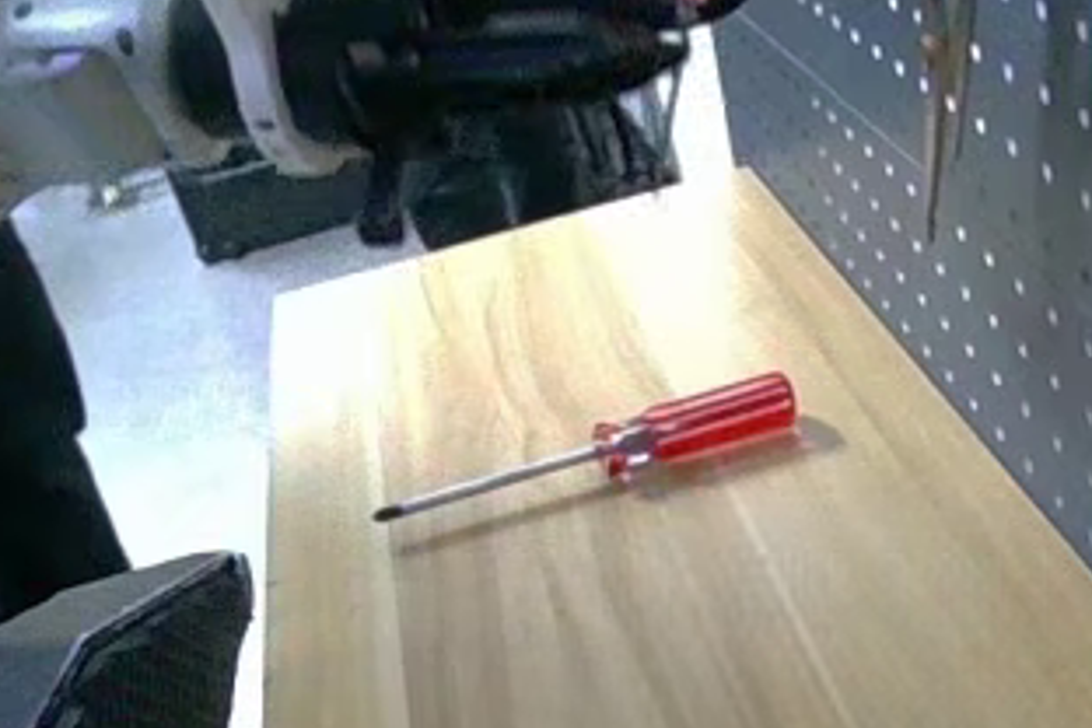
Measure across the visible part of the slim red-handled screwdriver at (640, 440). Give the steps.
Real size ≈ 18.1 cm
Edge pixels: (374, 514), (793, 398)
Size in the image = √((793 − 374)² + (514 − 398)²) = 435 px
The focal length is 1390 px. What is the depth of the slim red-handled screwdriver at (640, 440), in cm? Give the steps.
Depth = focal length × real size / size in the image = 1390 × 18.1 / 435 = 57.8 cm
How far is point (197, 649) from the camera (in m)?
0.09
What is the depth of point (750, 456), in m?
0.56
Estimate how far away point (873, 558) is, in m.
0.49
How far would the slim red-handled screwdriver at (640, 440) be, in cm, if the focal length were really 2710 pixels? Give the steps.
Depth = focal length × real size / size in the image = 2710 × 18.1 / 435 = 112.8 cm
